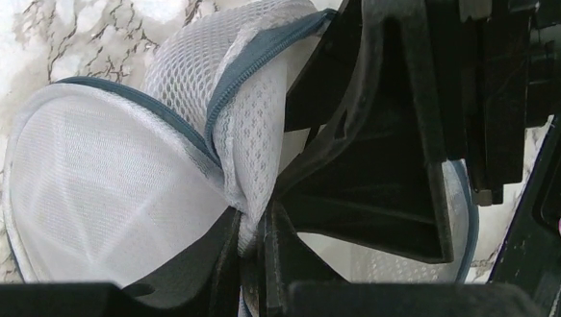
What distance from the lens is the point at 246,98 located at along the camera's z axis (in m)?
0.136

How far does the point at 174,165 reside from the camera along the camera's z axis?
0.152 m

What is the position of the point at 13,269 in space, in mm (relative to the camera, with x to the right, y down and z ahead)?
(-152, 63, 233)

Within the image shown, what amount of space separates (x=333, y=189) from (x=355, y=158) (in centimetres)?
1.9

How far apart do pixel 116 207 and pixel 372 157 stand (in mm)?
106

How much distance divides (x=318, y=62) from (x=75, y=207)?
0.125 meters

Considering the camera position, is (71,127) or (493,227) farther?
(493,227)

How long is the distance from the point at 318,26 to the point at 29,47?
0.638ft

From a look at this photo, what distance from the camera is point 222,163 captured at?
138 millimetres

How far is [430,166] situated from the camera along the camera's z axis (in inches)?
4.52

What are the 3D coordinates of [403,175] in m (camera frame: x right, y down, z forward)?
(0.039, 0.005, 0.133)

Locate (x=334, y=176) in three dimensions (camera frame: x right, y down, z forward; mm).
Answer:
(18, 6, 142)

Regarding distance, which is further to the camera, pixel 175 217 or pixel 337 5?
pixel 337 5

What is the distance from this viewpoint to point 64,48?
0.262m

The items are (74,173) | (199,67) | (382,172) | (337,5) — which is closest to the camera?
(382,172)

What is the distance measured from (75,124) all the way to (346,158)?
0.114 metres

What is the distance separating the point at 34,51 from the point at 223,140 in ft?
0.628

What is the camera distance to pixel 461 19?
0.089 metres

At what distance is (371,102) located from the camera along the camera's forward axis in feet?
0.359

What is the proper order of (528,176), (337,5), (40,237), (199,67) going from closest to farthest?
(199,67) < (40,237) < (337,5) < (528,176)

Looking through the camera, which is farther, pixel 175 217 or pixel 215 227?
pixel 175 217

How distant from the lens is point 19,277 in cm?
23.4

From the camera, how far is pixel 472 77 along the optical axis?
0.355 feet
